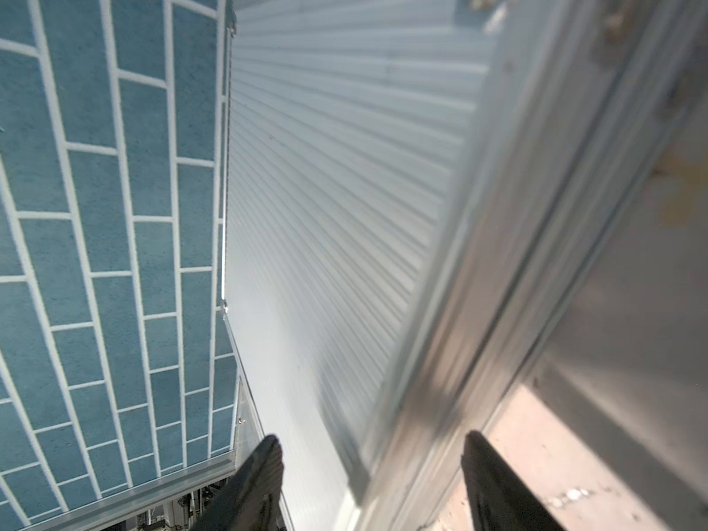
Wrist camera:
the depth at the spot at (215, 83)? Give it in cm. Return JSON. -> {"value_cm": 28.6}
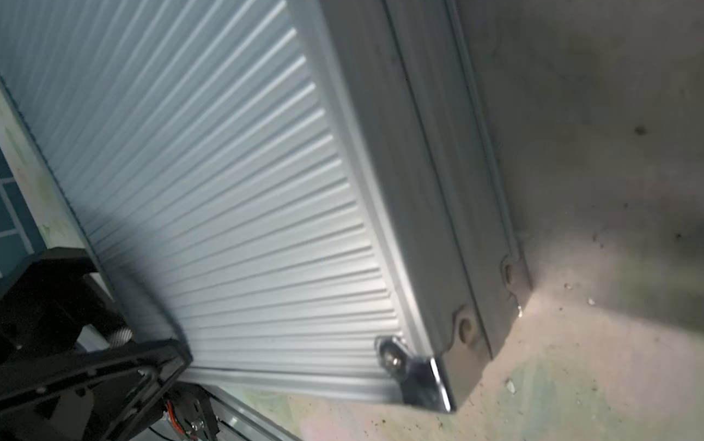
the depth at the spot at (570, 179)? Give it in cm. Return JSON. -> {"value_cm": 10.8}
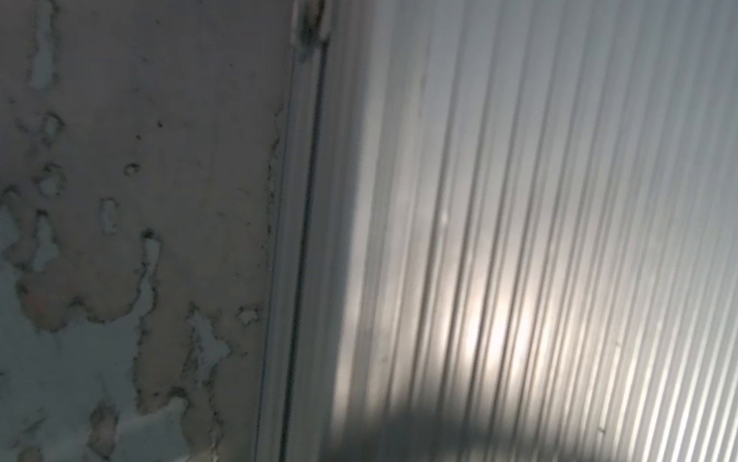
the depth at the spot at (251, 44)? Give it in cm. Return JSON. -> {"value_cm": 10.6}
